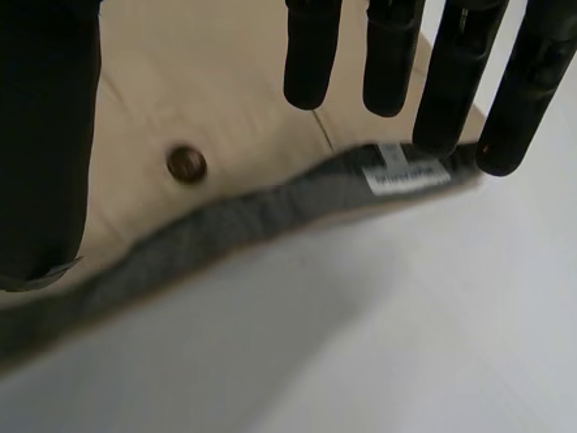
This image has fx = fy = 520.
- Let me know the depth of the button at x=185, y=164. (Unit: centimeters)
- Its depth is about 24.3 centimeters.
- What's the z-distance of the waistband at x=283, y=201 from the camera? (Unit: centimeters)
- Around 25.7 centimeters.
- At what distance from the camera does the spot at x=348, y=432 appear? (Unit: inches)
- Close to 8.1 inches.
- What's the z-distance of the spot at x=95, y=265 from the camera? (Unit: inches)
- Approximately 7.7 inches.
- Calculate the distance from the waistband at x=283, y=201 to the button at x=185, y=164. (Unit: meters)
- It comes to 0.050 meters.
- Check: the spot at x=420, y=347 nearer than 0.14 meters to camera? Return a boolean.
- False
